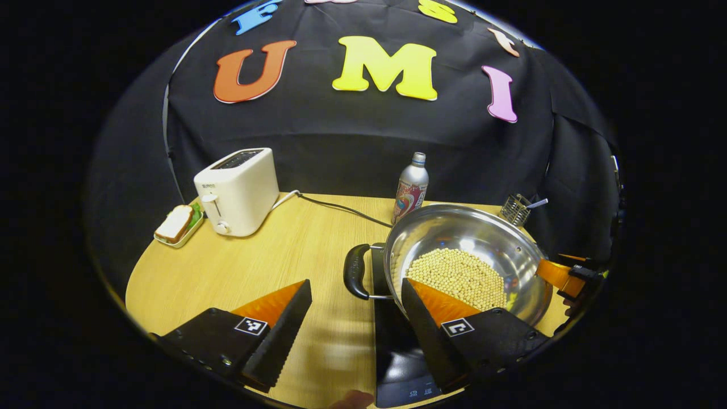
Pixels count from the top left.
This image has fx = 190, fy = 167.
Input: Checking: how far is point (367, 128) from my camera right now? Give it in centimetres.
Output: ~52.0 cm.
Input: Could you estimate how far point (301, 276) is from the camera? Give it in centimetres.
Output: ~26.2 cm.
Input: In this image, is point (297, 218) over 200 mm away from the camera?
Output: Yes.
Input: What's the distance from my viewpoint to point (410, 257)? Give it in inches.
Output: ~10.1 in.
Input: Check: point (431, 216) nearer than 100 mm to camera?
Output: No.
